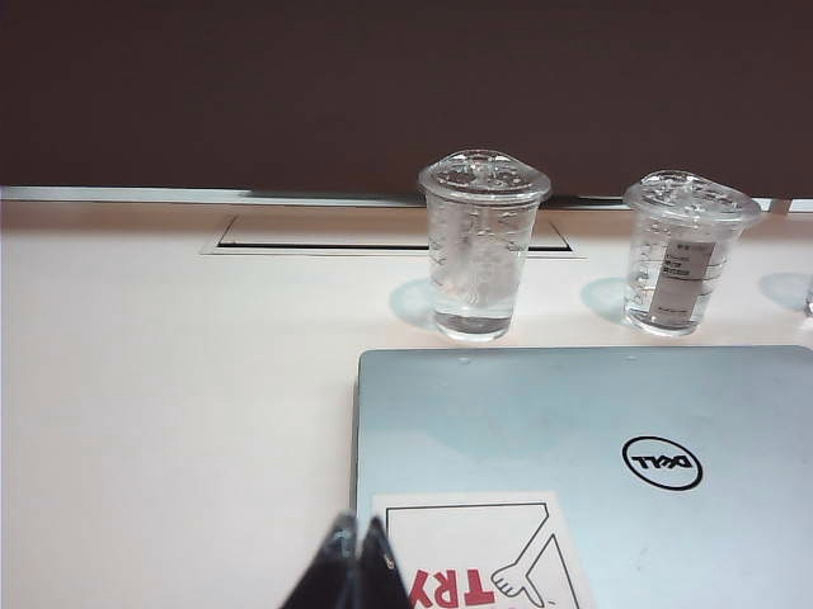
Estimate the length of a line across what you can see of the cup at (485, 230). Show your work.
True span ≈ 14.8 cm
Opposite edges: (485, 150), (485, 340)
Apparent span = 340 − 150 = 190 px
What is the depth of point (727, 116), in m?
0.689
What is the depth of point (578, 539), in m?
0.263
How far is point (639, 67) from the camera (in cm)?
65.5
